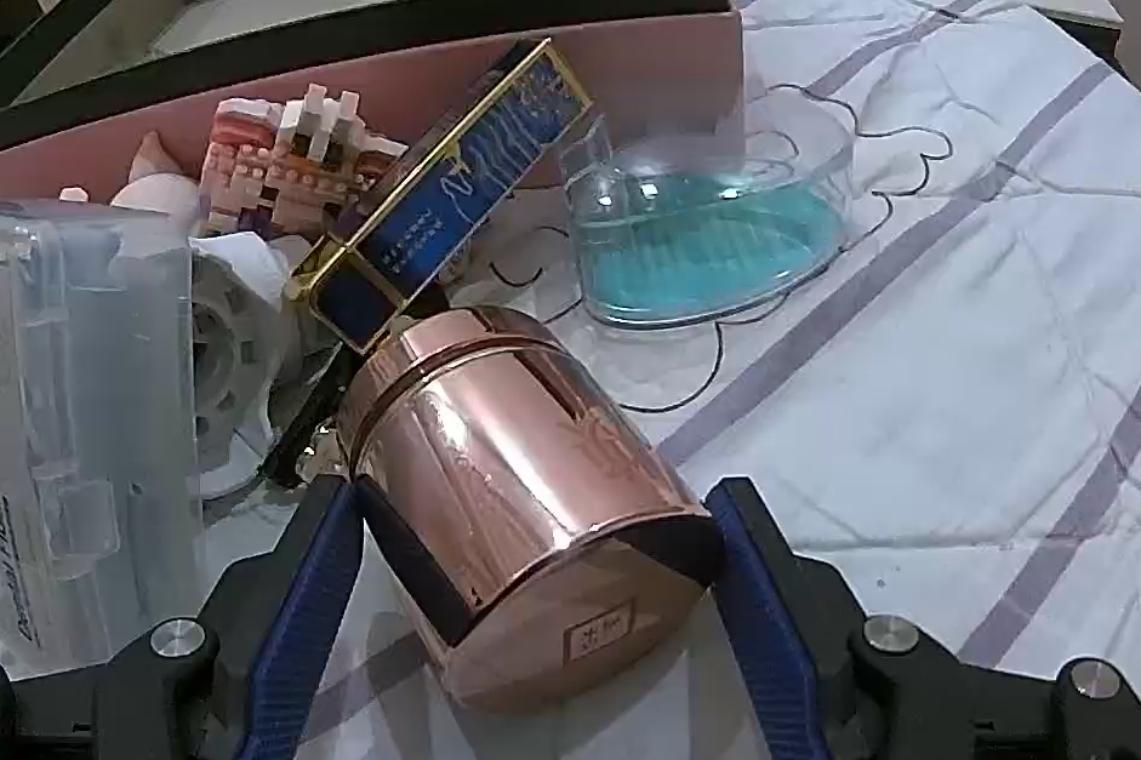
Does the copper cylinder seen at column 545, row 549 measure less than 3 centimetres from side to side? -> No.
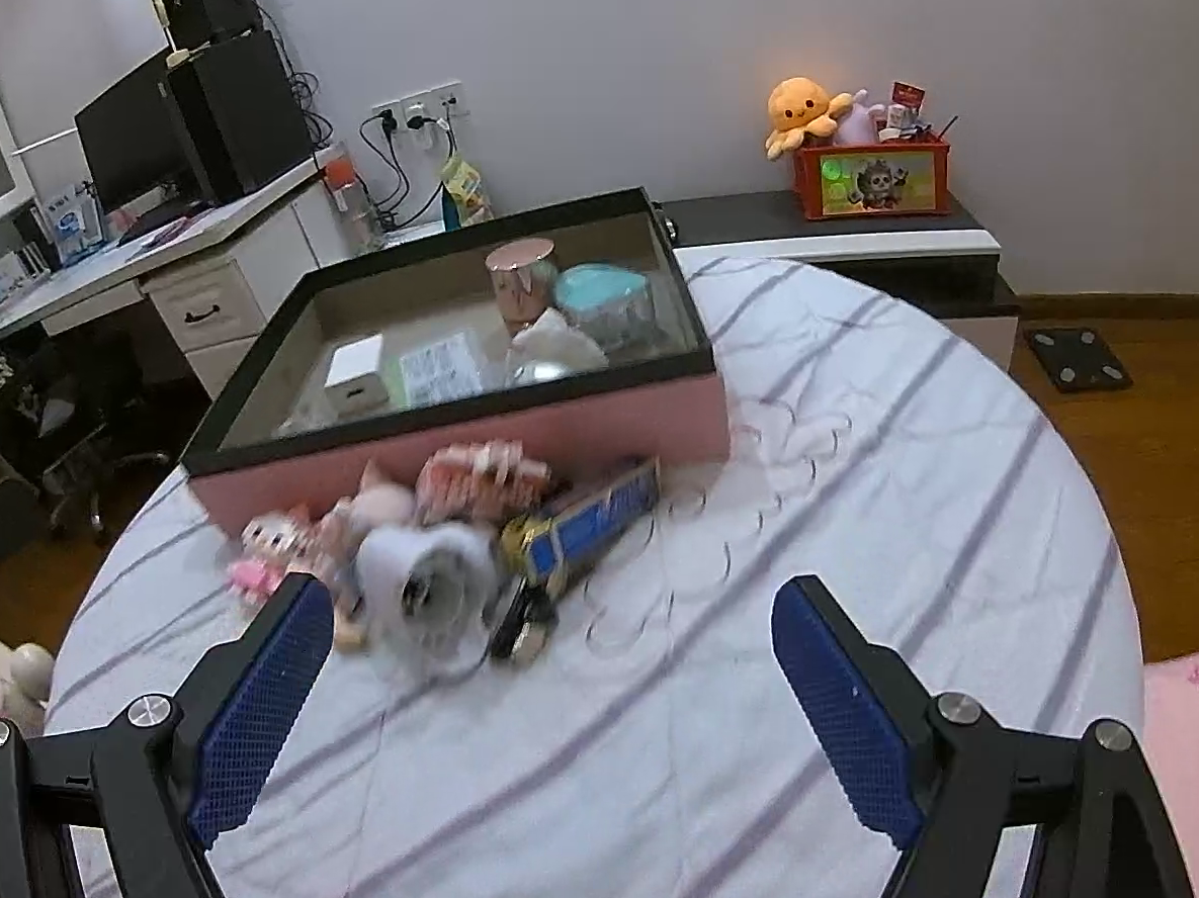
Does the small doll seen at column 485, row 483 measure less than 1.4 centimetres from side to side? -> No.
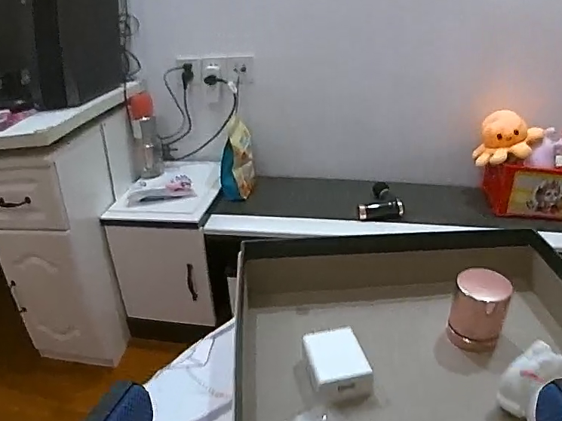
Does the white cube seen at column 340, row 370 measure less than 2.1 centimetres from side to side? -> No.
